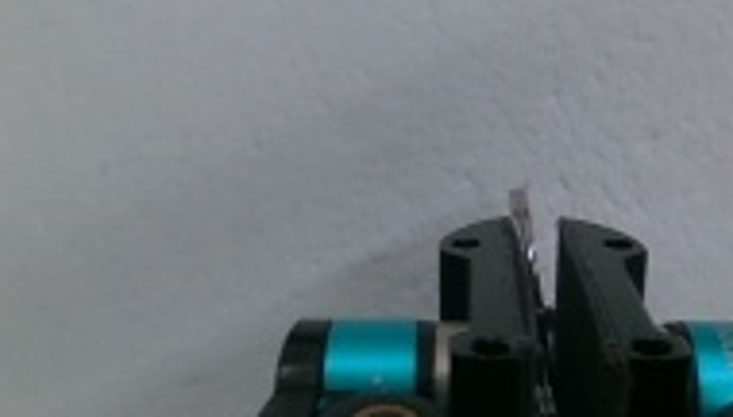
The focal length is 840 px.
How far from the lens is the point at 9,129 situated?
0.473 ft

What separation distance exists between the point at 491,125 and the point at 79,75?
0.069 m

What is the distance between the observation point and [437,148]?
0.446 ft

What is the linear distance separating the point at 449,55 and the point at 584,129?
2.5 cm

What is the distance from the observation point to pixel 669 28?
0.137 m

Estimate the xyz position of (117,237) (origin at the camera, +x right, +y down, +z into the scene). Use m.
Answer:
(-0.039, 0.005, 0.138)

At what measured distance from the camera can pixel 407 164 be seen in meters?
0.136

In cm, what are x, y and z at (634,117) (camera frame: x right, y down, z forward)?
(4.4, -1.5, 13.4)

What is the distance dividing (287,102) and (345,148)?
1.3 cm

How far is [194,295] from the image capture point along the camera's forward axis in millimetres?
134

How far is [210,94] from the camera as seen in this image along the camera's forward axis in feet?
0.467

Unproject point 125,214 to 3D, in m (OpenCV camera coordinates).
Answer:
(-0.038, 0.001, 0.138)

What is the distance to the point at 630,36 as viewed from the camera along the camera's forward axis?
0.137 metres

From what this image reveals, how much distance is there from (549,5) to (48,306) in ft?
0.310

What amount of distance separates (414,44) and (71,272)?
0.066m

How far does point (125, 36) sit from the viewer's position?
146 mm

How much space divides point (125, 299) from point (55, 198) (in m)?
0.020

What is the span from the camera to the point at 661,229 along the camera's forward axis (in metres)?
0.129
